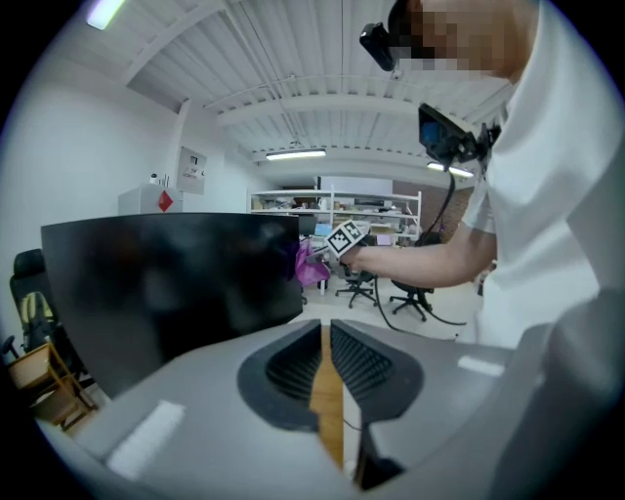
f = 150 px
the spot at (398, 264) depth from viewpoint (meters): 0.35
the spot at (237, 173) depth (meters): 2.58
closest to lens, the spot at (210, 267) or the spot at (213, 154): spot at (210, 267)
the spot at (234, 197) to the spot at (220, 146) dist (meters): 0.99
greater camera distance (the spot at (220, 146), the spot at (294, 289)): spot at (220, 146)
camera range to the spot at (234, 197) (meters): 2.59
